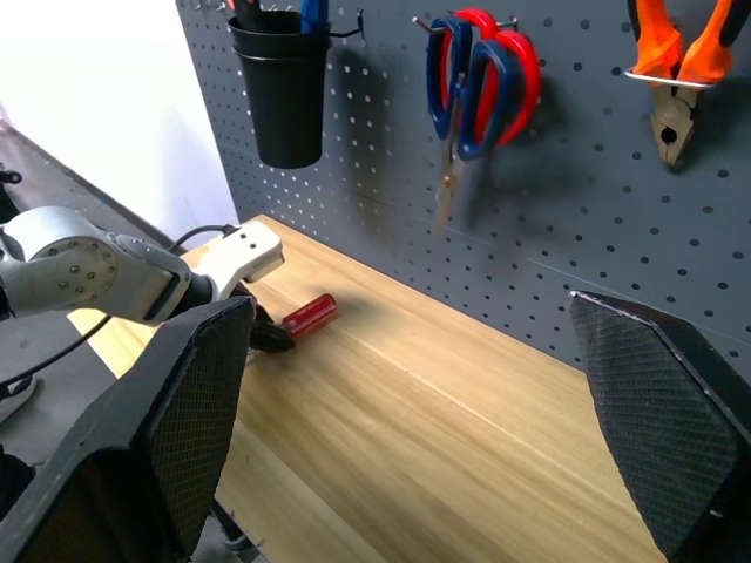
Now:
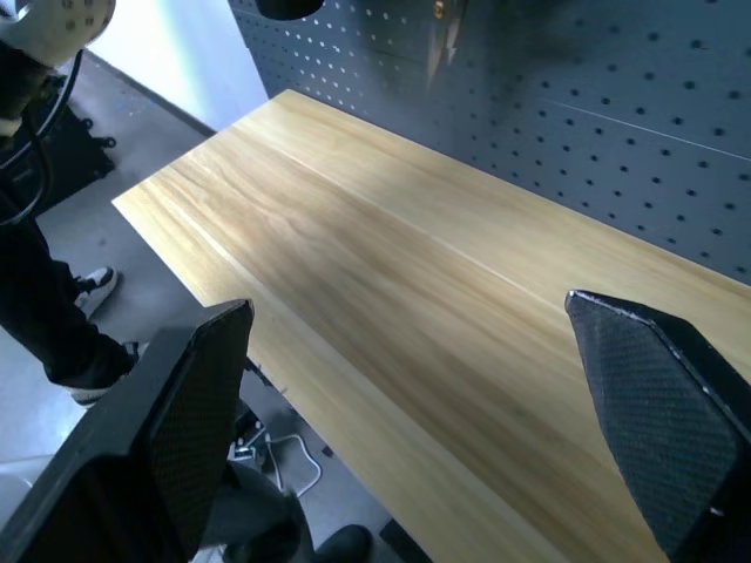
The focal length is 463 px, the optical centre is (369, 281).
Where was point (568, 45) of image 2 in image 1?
[540, 214]
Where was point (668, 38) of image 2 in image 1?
[626, 221]
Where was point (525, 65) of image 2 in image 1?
[500, 224]
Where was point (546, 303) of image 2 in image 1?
[525, 445]
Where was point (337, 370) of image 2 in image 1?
[319, 518]
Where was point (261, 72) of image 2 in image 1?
[234, 196]
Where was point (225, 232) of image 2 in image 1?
hidden
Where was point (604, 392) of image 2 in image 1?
on the gripper
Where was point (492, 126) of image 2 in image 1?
[465, 270]
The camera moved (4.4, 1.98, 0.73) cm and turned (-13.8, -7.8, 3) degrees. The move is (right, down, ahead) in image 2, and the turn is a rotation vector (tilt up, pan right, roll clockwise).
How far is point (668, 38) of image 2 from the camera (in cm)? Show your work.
Match in image 1: (626, 221)
Lens distortion: small
With the camera's turn undone = (626, 221) rotated by (13.8, 7.8, -3) degrees = (732, 71)
Parallax in x = 732 − 668 = 64 px
Pixels from centre = 732 − 369 = 363 px
Depth = (focal length × move right − pixels from centre × move ahead) ÷ parallax = (463 × 4.4 − 363 × 0.73) ÷ 64 = (2037.2 − 264.99) ÷ 64 = 1772.21 ÷ 64 = 27.7 cm
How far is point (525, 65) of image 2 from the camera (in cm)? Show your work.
Match in image 1: (500, 224)
Lens distortion: small
With the camera's turn undone = (500, 224) rotated by (13.8, 7.8, -3) degrees = (576, 89)
Parallax in x = 576 − 525 = 51 px
Pixels from centre = 576 − 369 = 207 px
Depth = (focal length × move right − pixels from centre × move ahead) ÷ parallax = (463 × 4.4 − 207 × 0.73) ÷ 51 = (2037.2 − 151.11) ÷ 51 = 1886.09 ÷ 51 = 37.0 cm
